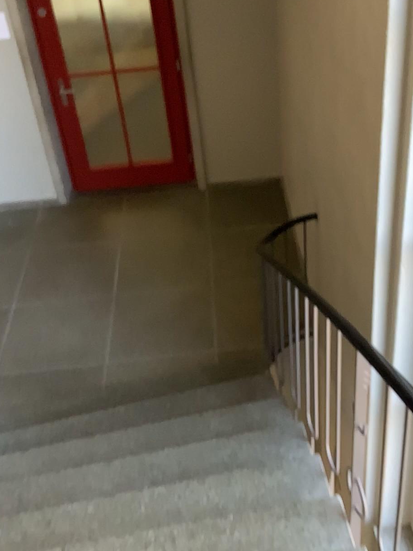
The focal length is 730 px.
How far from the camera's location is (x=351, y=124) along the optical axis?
279cm

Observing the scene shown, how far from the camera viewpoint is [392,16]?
7.43 feet

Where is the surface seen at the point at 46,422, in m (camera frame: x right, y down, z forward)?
(-0.88, 0.81, 4.15)

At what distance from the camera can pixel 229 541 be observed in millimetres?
2737

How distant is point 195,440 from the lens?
11.9ft

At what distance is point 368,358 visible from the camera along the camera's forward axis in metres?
2.39

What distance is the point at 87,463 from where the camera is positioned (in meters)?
3.58

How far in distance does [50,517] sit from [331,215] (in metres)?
2.01

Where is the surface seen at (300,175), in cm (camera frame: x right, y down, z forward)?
(62, -66, 473)

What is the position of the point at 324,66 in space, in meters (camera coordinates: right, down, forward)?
(0.60, -1.07, 3.64)

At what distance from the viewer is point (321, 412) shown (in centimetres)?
327

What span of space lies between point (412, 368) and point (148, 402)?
169 cm

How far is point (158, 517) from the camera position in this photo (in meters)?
2.97

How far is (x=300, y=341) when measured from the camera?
335 centimetres
